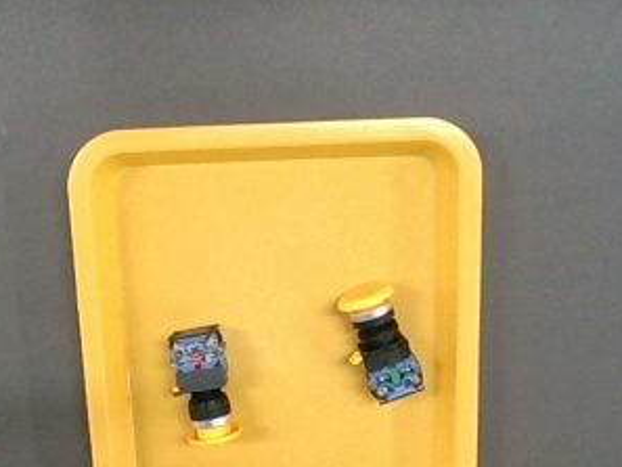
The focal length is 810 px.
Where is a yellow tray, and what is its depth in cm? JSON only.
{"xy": [285, 227], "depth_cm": 55.0}
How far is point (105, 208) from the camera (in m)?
0.542
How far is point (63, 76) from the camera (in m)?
0.537
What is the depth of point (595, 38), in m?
0.518
